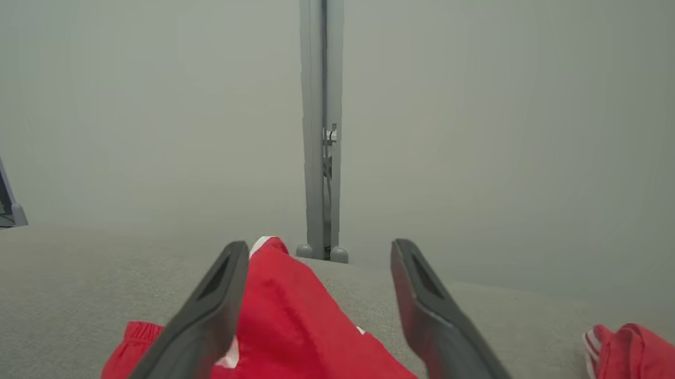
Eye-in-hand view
Relative to the camera, pixel 144,156 is deeper than pixel 460,14 by 234 mm.
As for pixel 117,66 and pixel 573,354, the farther away is pixel 117,66.
Of pixel 393,167 and pixel 504,66, the lower depth value goes to pixel 504,66.
